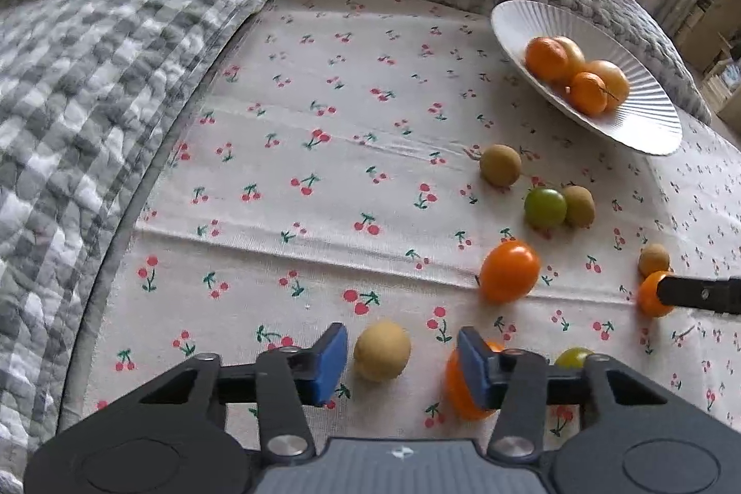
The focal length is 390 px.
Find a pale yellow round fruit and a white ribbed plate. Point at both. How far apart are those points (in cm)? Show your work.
Pale yellow round fruit: pixel (382, 351), depth ≈ 16.1 cm
White ribbed plate: pixel (645, 134), depth ≈ 28.7 cm
Difference in the image plane ≈ 27.1 cm
Depth difference = 28.7 - 16.1 = 12.6 cm
Total distance = √(difference in the image plane² + depth difference²) = √(27.1² + 12.6²) = 29.9 cm
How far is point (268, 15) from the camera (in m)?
0.279
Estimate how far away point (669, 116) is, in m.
0.300
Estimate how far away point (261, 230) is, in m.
0.192
